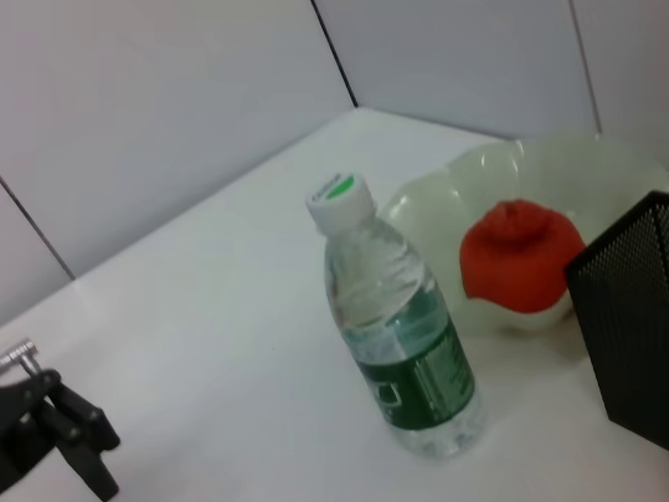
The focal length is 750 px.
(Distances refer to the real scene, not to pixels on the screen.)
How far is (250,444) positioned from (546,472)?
20.4 centimetres

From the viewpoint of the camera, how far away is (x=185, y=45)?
0.851m

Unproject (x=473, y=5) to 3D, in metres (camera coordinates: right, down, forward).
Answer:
(0.123, -0.217, 0.664)

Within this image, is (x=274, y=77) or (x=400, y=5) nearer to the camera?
(x=400, y=5)

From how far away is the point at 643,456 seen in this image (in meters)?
0.386

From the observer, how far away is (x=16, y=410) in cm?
38.2

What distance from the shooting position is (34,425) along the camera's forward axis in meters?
0.390

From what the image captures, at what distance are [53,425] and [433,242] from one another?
1.031ft

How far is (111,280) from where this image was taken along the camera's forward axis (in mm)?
812

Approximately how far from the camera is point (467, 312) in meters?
0.460

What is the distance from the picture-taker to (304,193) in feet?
2.650

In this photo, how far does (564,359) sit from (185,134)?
563 mm

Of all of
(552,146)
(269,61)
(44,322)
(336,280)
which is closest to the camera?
(336,280)

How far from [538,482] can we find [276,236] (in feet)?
1.358

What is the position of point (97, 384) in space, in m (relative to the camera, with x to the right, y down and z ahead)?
(-0.201, 0.114, 0.652)

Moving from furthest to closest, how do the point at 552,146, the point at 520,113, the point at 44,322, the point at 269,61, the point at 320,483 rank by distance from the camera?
the point at 269,61 → the point at 44,322 → the point at 520,113 → the point at 552,146 → the point at 320,483

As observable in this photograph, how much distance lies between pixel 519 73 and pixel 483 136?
4.03 inches

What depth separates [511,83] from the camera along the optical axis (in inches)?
26.96

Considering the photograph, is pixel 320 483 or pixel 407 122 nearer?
pixel 320 483

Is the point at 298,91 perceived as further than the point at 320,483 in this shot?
Yes

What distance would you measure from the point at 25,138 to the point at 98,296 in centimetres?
18.5

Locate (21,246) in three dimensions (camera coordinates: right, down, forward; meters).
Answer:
(-0.342, -0.005, 0.845)

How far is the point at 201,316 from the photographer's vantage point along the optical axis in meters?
0.678
